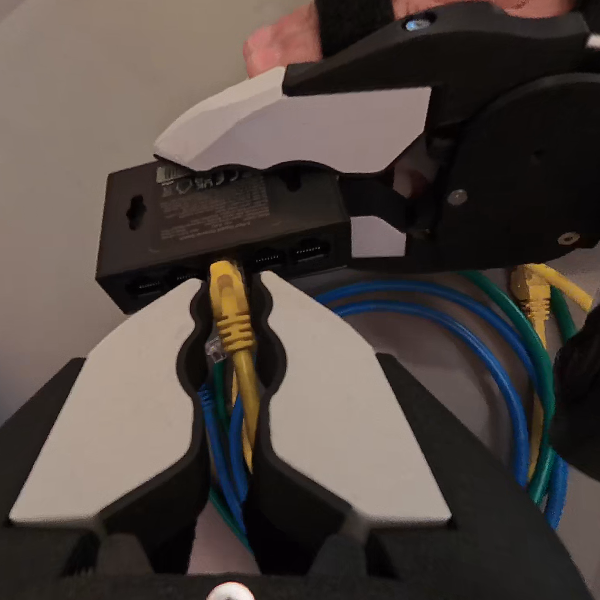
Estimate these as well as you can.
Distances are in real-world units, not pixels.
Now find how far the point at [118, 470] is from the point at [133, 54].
287 mm
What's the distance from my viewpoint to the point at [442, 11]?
117 mm
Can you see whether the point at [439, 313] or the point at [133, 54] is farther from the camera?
The point at [133, 54]
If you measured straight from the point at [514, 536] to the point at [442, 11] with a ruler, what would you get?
118 mm
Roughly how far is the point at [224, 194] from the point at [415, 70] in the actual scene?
66 mm
